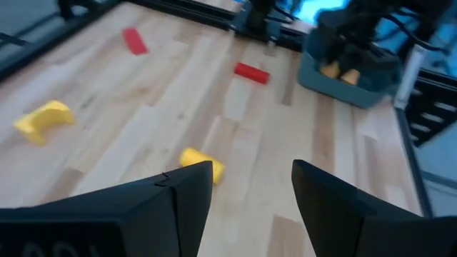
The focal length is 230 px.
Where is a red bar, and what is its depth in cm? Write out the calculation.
Pixel: (132, 38)
Edges: (127, 28), (141, 54)
Size in pixels = sqrt((141 - 127)^2 + (54 - 28)^2) = 30 px
Physical size: about 6.7 cm
Depth = focal length * physical size / size in pixels = 230 * 6.7 / 30 = 51.4 cm
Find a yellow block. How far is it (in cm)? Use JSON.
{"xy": [54, 113], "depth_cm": 34.7}
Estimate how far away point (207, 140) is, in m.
0.389
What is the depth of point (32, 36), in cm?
179.4
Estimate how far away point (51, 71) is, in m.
0.427
